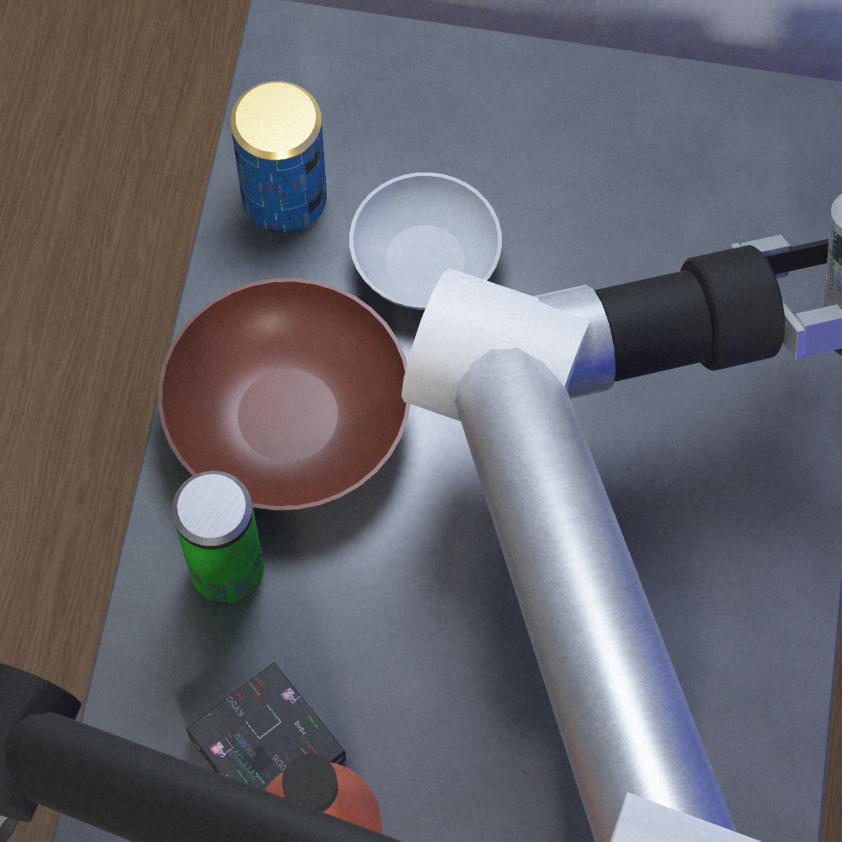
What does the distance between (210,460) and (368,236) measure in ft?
0.71

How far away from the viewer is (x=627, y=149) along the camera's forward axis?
1604 millimetres

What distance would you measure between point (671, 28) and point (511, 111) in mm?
159

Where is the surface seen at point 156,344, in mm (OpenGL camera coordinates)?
(-320, 92, -2459)

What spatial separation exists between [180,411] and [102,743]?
0.59 meters

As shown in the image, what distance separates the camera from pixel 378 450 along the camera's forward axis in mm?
1475

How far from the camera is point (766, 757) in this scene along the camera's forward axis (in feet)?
4.65

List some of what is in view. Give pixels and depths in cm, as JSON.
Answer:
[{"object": "box", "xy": [262, 731], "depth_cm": 139.3}, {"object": "can", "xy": [218, 536], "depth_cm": 133.4}]

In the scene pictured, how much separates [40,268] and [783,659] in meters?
1.33

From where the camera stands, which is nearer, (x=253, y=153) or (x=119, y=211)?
(x=253, y=153)

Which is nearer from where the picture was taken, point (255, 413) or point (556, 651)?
point (556, 651)

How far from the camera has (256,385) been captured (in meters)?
1.52

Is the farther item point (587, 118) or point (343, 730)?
point (587, 118)

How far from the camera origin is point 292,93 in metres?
1.48

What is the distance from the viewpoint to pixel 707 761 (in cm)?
107.5

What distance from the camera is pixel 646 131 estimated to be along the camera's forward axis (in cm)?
161.0

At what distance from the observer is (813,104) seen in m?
1.62

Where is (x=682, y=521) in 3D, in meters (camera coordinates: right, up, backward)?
(0.191, -0.073, -1.483)
